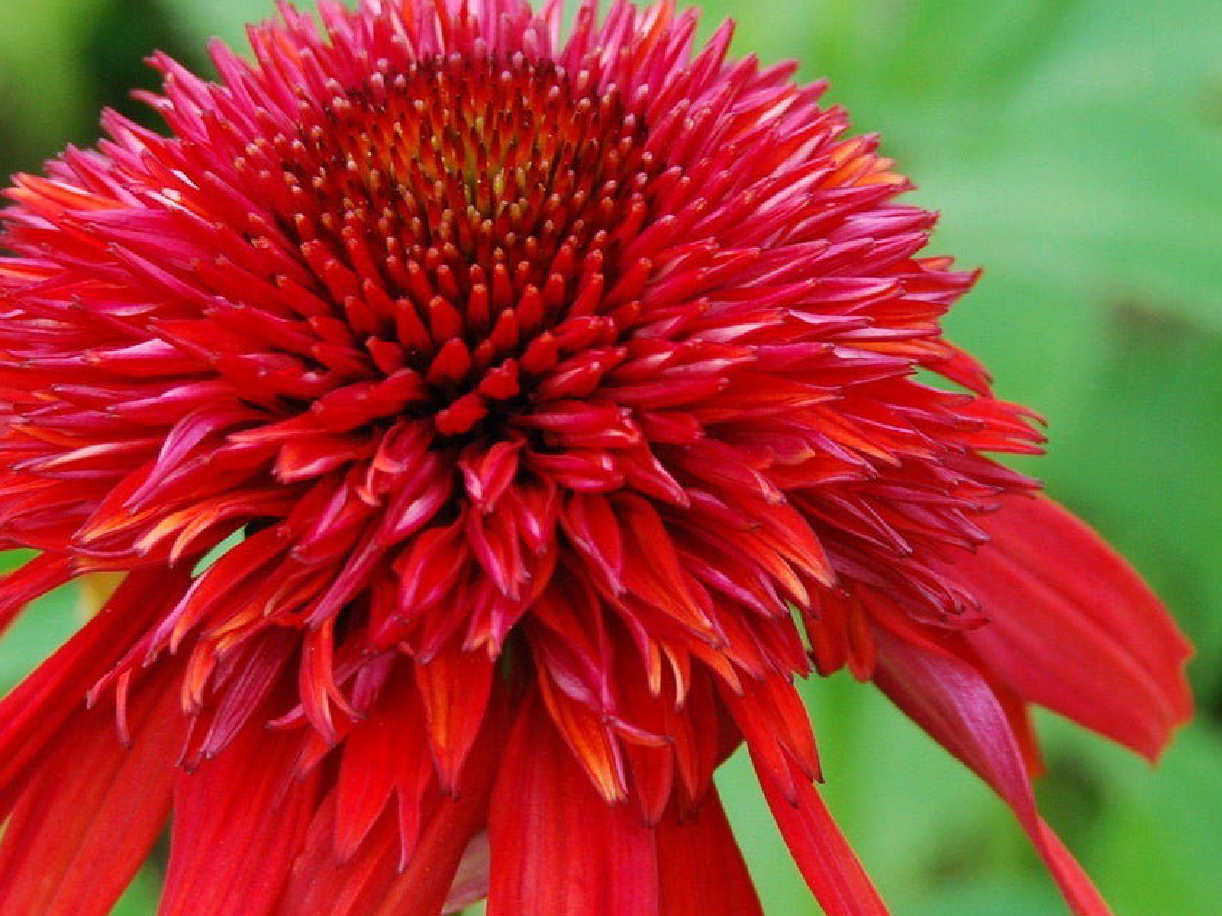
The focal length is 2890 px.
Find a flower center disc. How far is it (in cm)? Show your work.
Pixel: (464, 218)
Endpoints: (345, 290), (634, 115)
Size in pixels = sqrt((634 - 345)**2 + (290 - 115)**2) = 338 px
True size ~ 1.8 cm
Depth = focal length * true size / size in pixels = 2890 * 1.8 / 338 = 15.4 cm
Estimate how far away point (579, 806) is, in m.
0.15
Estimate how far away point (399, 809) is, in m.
0.14
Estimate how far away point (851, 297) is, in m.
0.15
